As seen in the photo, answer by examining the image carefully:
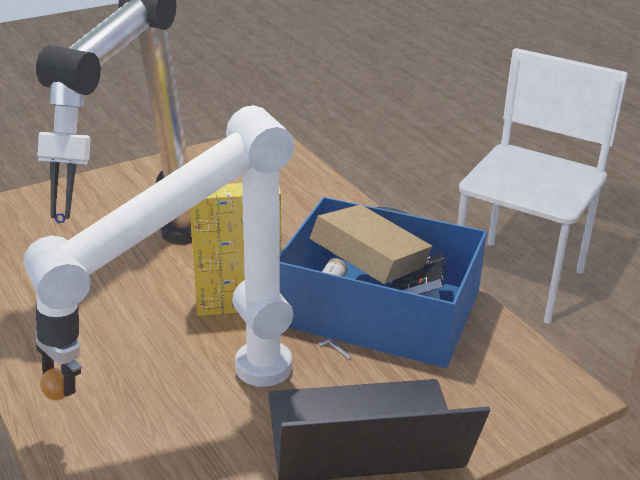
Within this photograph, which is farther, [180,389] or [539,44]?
[539,44]

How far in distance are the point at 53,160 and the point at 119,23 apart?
314 millimetres

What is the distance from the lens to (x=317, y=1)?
6403 mm

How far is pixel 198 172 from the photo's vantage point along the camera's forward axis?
1.614m

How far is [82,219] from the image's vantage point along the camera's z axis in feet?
8.028

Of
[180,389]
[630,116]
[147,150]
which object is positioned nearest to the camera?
[180,389]

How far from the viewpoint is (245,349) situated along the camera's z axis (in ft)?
6.429

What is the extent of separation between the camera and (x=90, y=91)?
6.073 feet

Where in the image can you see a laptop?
[372,434]

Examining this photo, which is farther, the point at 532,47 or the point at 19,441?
the point at 532,47

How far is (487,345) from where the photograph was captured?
203.9 cm

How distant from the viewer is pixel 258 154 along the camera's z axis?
1622 mm

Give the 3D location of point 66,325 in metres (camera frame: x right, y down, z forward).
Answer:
(-0.442, 0.149, 1.622)

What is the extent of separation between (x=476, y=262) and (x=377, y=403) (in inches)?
16.17

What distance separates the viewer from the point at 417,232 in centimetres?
218.0

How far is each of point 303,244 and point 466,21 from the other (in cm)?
434.1

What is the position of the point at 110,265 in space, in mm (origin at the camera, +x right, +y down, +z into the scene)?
(-512, 62, 2272)

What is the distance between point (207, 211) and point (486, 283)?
1.911 metres

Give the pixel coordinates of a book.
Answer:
(424,276)
